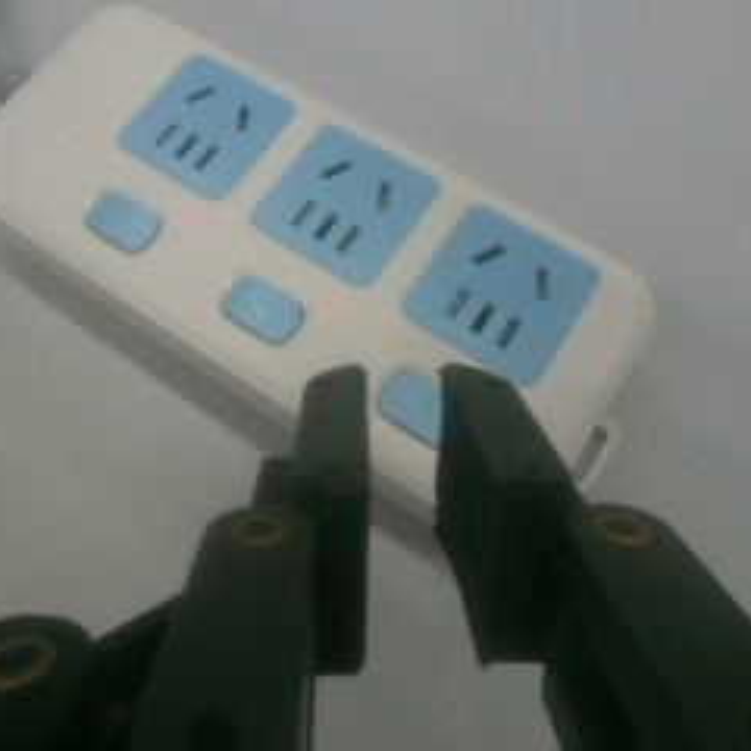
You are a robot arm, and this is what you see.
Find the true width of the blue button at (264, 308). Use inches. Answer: About 0.4 inches.
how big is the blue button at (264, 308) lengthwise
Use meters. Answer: About 0.018 meters.
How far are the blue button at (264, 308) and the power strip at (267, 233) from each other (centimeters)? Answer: About 1.9 centimeters.
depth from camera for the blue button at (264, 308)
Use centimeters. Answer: About 15.3 centimeters.
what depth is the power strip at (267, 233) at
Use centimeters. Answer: About 15.9 centimeters.
